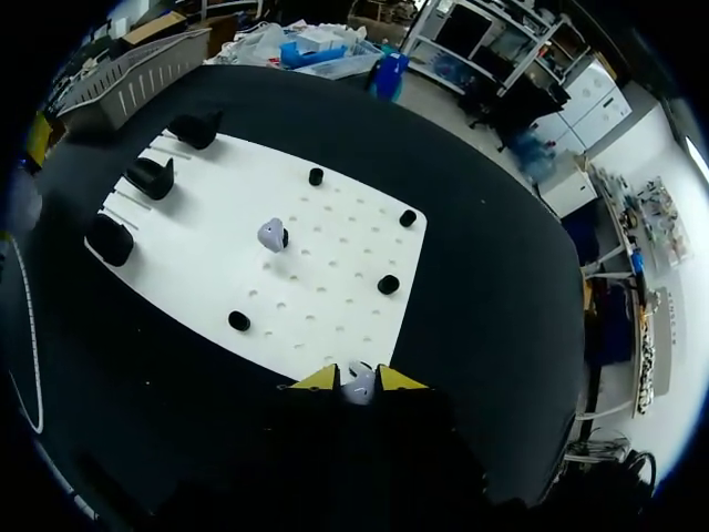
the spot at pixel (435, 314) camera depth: 17.8 cm
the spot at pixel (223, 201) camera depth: 15.0 cm
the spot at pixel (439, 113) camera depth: 173.7 cm
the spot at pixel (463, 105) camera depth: 194.6 cm
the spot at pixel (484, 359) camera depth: 18.0 cm
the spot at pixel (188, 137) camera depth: 13.4 cm
